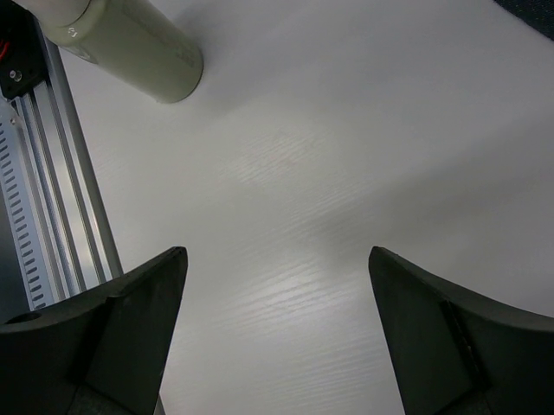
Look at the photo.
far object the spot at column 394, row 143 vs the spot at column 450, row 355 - the spot at column 394, row 143
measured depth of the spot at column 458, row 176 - 25.8 centimeters
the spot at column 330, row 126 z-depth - 29.3 centimeters
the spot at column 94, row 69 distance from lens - 38.6 centimeters
